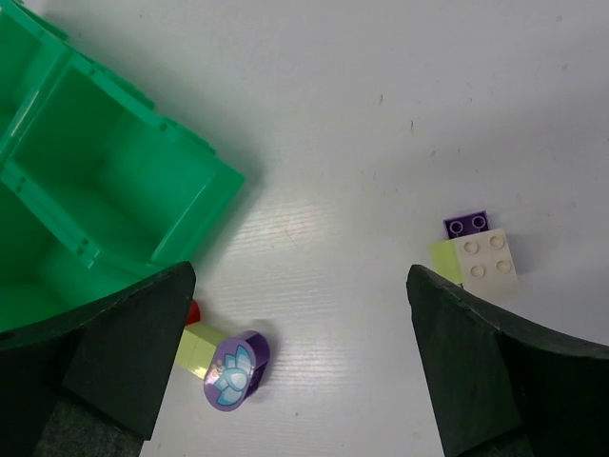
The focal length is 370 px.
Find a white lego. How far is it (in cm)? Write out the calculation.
Location: (482, 252)
Endpoints: (462, 272), (512, 261)
Size in the image = sqrt((512 - 462)^2 + (272 - 261)^2) = 51 px
Actual size: about 3.2 cm
Depth = focal length * actual size / size in the image = 370 * 3.2 / 51 = 23.2 cm
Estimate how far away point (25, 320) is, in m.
0.343
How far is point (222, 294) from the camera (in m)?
0.349
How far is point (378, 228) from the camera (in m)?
0.317
